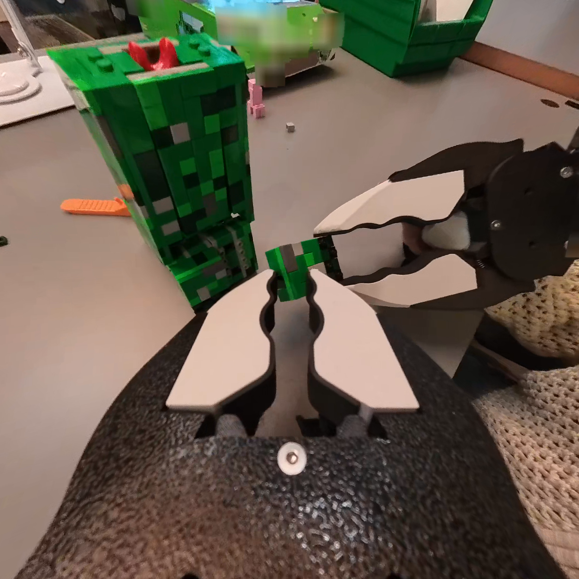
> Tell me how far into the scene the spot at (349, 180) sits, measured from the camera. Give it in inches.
12.0 in.
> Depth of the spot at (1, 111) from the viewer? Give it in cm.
30.1 cm.
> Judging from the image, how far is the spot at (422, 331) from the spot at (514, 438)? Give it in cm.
12.0 cm.
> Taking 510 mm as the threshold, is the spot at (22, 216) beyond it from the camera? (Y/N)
N.
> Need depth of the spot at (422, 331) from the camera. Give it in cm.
20.7 cm.
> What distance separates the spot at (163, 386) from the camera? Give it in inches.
2.7 in.
